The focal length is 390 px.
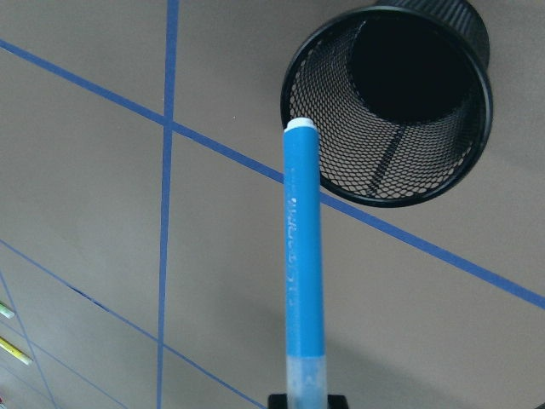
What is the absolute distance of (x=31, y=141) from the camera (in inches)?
18.92

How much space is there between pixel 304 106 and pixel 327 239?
171 mm

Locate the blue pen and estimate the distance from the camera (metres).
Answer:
(302, 256), 0.149 metres

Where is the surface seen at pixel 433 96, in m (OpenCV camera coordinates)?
(0.101, -0.067, 0.248)

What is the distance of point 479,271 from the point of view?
11.75 inches

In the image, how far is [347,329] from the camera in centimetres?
40.2

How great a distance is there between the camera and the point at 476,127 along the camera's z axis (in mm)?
164

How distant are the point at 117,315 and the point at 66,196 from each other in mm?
234

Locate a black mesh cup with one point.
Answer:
(396,102)

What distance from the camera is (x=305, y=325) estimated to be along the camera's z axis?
145 millimetres

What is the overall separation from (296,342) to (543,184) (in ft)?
0.65

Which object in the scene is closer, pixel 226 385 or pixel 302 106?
pixel 302 106

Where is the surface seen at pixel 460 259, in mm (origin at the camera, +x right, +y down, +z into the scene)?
(143, 43, 300)

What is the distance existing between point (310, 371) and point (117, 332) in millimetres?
632

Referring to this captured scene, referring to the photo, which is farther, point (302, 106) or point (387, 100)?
point (387, 100)

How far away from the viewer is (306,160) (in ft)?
0.51

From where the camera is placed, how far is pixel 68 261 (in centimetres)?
61.6

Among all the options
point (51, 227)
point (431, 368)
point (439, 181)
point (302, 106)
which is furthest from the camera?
point (51, 227)

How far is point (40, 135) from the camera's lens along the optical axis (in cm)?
46.6
